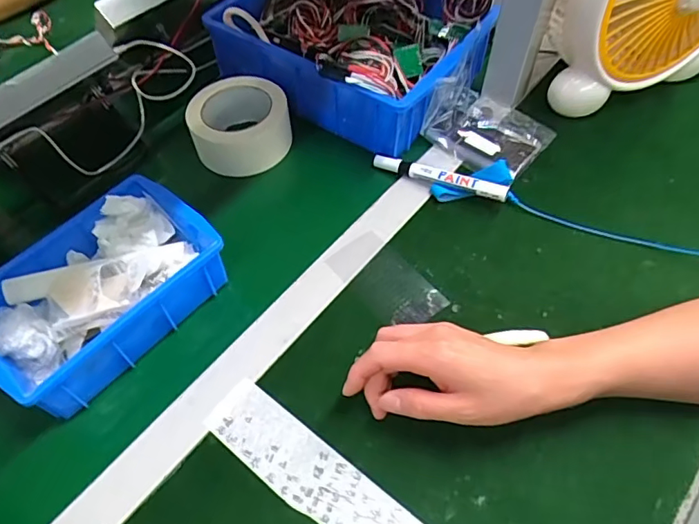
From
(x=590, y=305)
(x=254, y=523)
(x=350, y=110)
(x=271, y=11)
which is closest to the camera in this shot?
(x=254, y=523)

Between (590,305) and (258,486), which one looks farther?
(590,305)

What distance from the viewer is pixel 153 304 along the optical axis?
412 millimetres

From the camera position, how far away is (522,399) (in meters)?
0.36

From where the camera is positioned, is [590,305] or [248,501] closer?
[248,501]

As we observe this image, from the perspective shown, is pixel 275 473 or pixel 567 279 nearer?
pixel 275 473

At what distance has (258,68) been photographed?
58.9 cm

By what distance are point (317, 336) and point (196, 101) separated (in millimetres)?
293

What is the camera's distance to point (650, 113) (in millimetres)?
583

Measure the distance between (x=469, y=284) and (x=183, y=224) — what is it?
26.7 centimetres

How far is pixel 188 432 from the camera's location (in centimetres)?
40.3

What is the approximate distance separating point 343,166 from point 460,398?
31.2cm

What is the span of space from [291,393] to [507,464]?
0.17 meters

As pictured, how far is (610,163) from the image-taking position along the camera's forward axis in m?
0.55

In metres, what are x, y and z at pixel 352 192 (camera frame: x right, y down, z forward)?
(0.002, -0.081, 0.599)

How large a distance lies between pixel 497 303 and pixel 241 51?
0.40 m

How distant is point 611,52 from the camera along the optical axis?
1.772ft

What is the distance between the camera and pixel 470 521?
363mm

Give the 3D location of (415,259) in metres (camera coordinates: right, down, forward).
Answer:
(0.061, -0.002, 0.488)

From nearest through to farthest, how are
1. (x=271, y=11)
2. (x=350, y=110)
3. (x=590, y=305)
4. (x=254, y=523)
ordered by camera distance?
1. (x=254, y=523)
2. (x=590, y=305)
3. (x=350, y=110)
4. (x=271, y=11)

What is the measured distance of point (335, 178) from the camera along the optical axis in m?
0.59

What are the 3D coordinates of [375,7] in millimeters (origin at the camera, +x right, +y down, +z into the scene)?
(29, -288, 581)

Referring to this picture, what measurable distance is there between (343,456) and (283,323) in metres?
0.12
